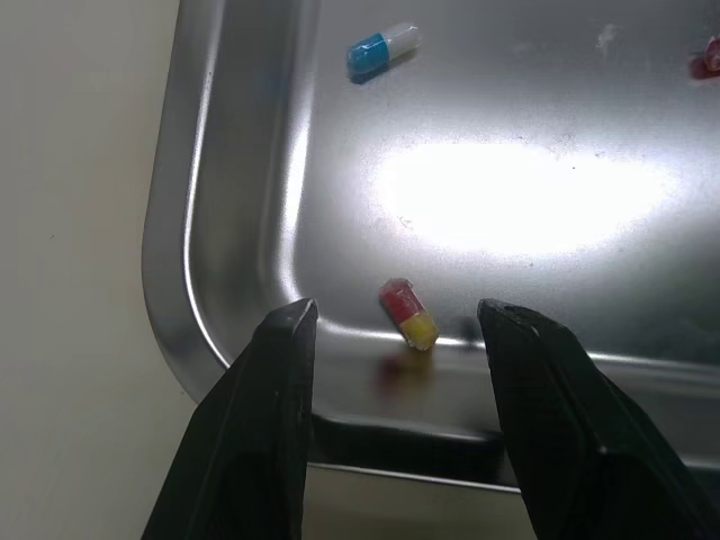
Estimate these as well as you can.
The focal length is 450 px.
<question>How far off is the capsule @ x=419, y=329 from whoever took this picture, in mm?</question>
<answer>108</answer>
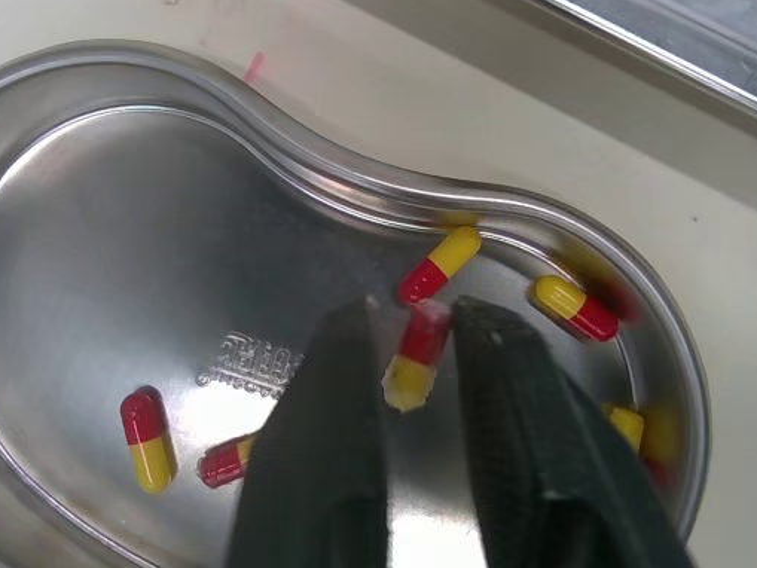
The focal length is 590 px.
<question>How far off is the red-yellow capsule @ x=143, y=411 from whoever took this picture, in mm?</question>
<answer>135</answer>
